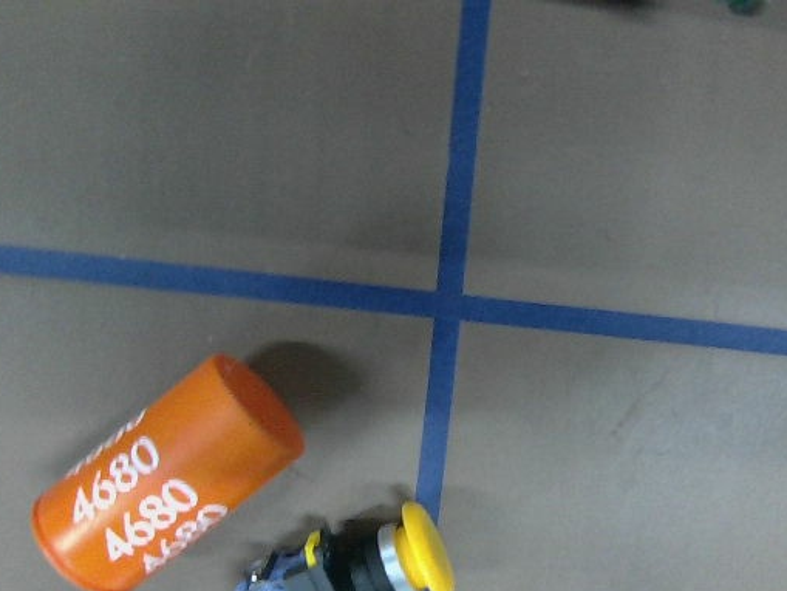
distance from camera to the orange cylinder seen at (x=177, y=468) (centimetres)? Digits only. 22.3
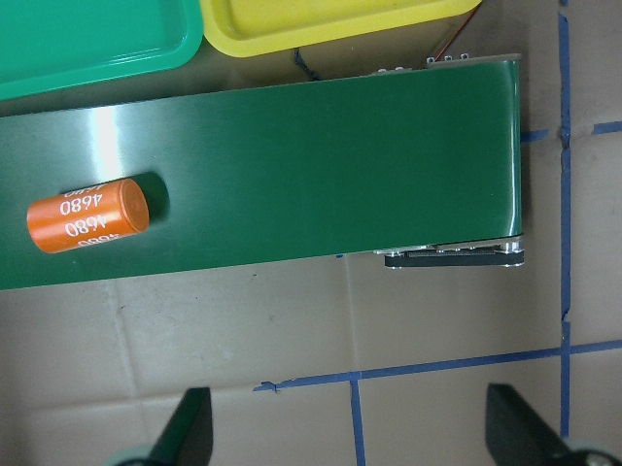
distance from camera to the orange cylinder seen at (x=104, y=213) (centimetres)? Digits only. 35.5
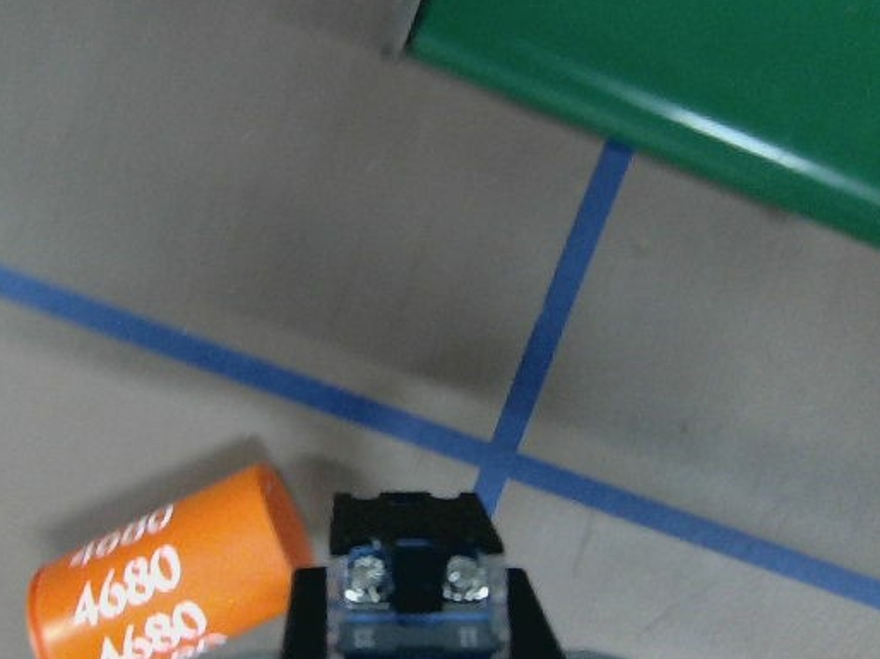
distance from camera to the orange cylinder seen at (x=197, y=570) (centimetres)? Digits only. 23.0
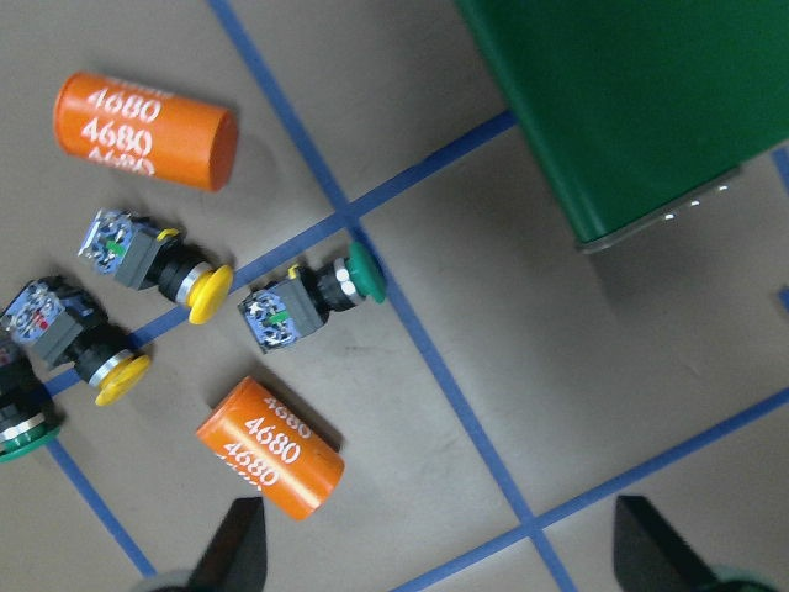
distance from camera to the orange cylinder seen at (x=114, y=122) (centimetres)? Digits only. 28.3
